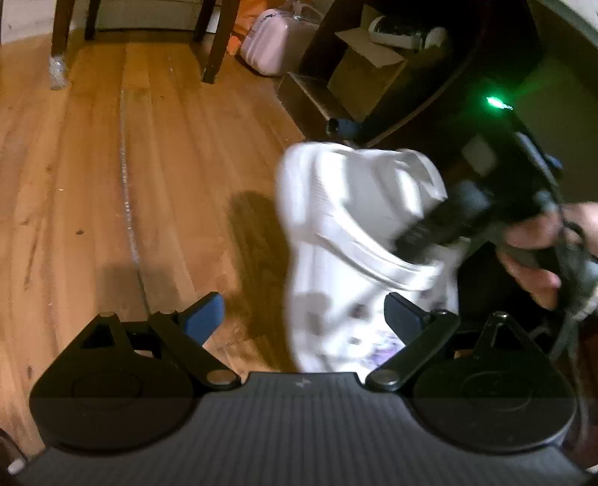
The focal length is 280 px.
Query: Can you tell how far the cardboard box near x=359, y=75 is from the camera in cm?
Result: 60.3 cm
Query: does the camera sit more than 20 cm from pixel x=121, y=153
Result: yes
Query: Please estimate how far pixel x=310, y=19 lies from the cardboard box near x=359, y=75. I need it in cm.
Result: 28.5 cm
